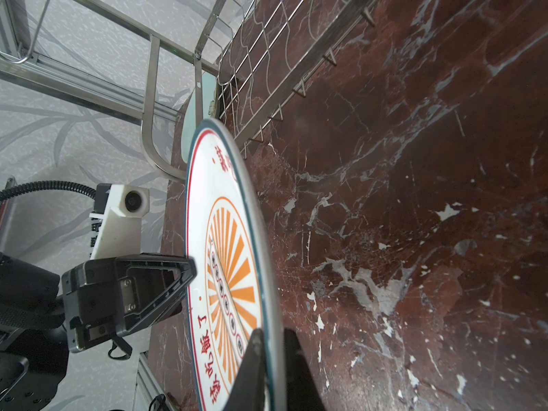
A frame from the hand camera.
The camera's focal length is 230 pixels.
<question>What's the range from the camera to the spot at pixel (x=459, y=348)?</question>
<answer>146 millimeters.</answer>
<question>does the spot at pixel (x=184, y=355) sit further than 300 millimeters away from the lens
Return a boolean.</question>
<answer>True</answer>
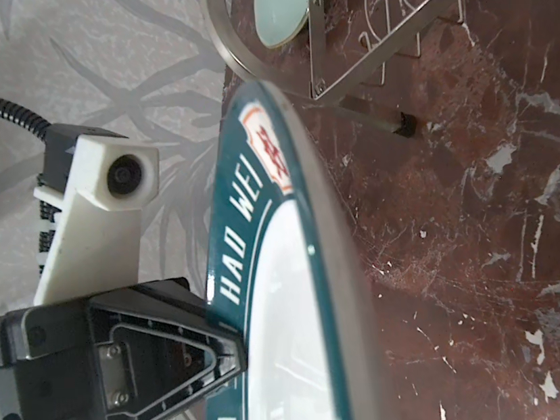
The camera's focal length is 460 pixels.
<question>What's the range from the camera to the spot at pixel (x=417, y=373)?</question>
<answer>304 millimeters.</answer>
<question>does the spot at pixel (x=385, y=82) sit further than 200 millimeters away from the lens
Return a boolean.</question>
<answer>True</answer>
